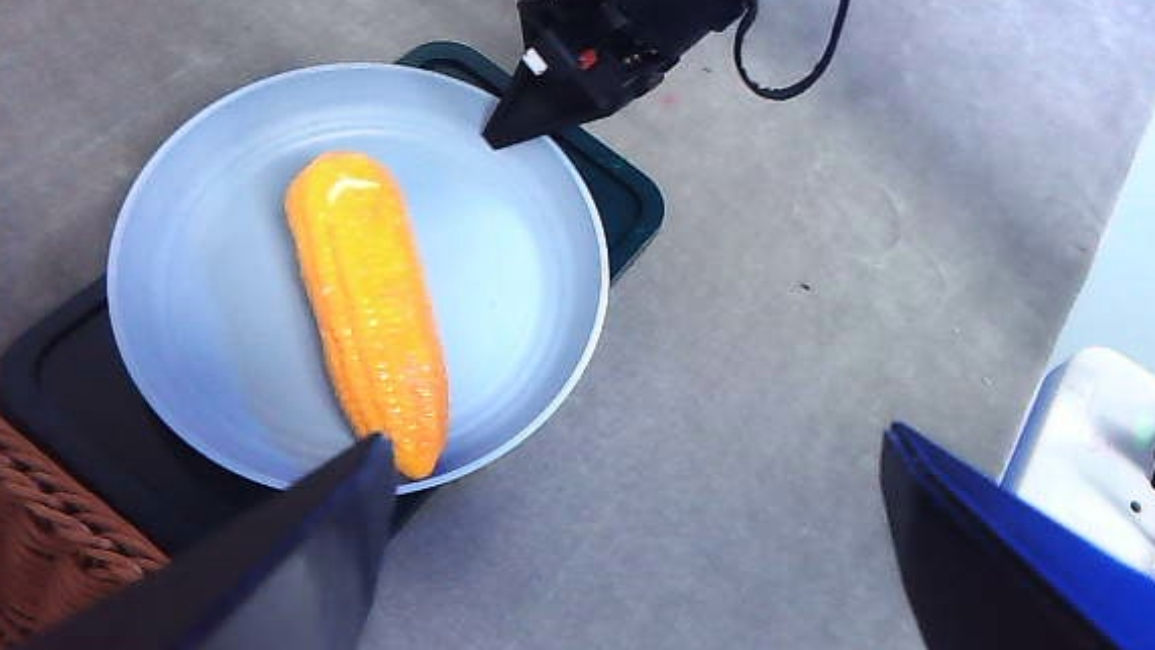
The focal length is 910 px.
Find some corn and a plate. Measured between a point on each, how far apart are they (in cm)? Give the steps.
Corn: at (350, 223), depth ≈ 39.6 cm
Plate: at (211, 313), depth ≈ 39.0 cm
Difference across the image ≈ 6.9 cm
Depth difference = 39.6 - 39.0 = 0.6 cm
Total distance = sqrt(difference across the image^2 + depth difference^2) = sqrt(6.9^2 + 0.6^2) = 6.9 cm
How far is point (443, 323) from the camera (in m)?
0.417
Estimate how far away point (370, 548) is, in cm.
11.3
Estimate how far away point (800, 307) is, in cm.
48.0
